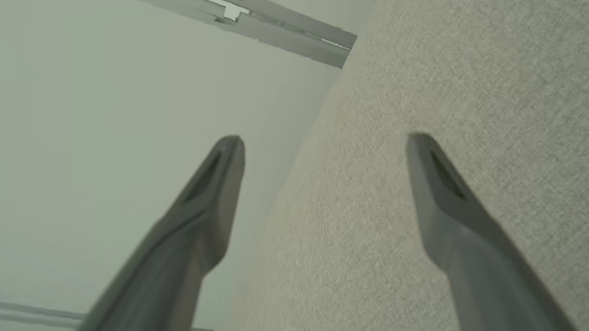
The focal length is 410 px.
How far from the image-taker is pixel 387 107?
30.5 cm

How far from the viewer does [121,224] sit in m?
1.016

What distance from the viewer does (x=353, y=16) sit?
737mm

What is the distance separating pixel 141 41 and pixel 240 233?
1.740 feet

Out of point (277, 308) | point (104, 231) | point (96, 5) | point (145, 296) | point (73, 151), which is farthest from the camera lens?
point (104, 231)

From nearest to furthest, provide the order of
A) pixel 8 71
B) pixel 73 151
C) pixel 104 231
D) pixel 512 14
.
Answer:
pixel 512 14 → pixel 8 71 → pixel 73 151 → pixel 104 231

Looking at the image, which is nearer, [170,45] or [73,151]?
[170,45]

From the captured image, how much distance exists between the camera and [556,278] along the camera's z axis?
0.158m

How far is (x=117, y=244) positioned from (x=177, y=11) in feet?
2.084

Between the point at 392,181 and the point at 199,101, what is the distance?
2.018ft

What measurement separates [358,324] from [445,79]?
166 mm

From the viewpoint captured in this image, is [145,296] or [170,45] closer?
[145,296]

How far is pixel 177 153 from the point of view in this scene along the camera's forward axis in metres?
0.894

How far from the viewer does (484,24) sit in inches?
8.75

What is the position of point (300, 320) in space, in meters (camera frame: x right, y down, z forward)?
(0.006, 0.129, 0.363)

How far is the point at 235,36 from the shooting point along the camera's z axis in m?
0.732

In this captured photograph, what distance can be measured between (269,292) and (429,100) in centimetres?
29.7

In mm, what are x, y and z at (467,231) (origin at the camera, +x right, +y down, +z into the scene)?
(32, 12, 77)

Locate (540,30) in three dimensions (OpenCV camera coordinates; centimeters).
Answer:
(11.8, -6.4, 18.4)

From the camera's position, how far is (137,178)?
36.52 inches

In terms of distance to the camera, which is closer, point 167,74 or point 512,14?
point 512,14

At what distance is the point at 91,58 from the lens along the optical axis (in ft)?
2.421

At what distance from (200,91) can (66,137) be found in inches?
11.67
